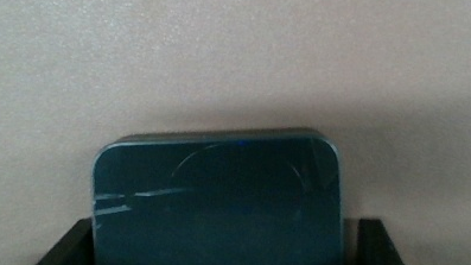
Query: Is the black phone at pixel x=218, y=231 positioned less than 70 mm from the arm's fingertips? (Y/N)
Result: Y
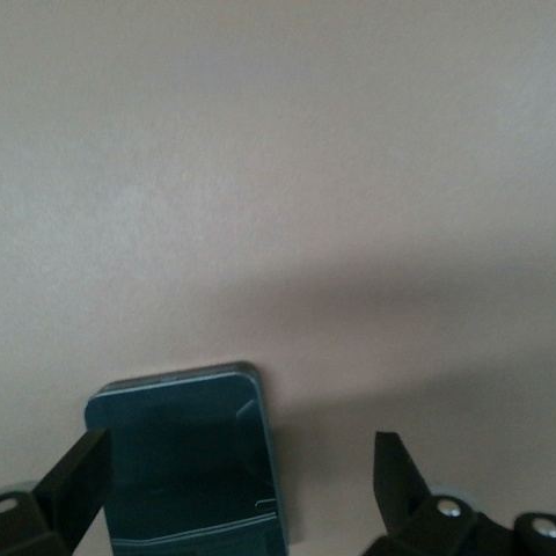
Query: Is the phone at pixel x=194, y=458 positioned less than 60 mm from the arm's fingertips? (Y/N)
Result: Y
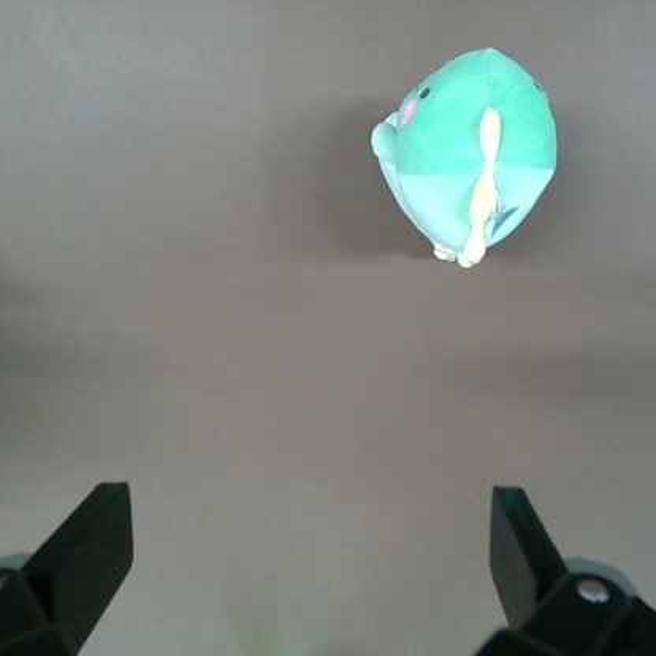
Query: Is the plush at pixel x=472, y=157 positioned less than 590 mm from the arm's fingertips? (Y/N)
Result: Y
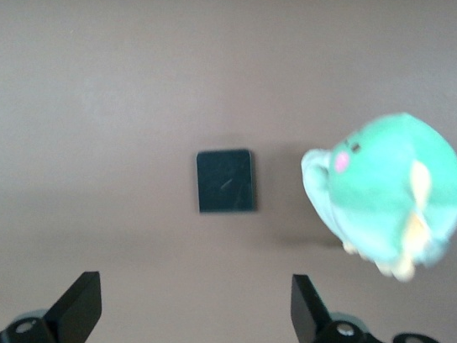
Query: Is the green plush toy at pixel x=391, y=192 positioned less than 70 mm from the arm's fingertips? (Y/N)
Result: N
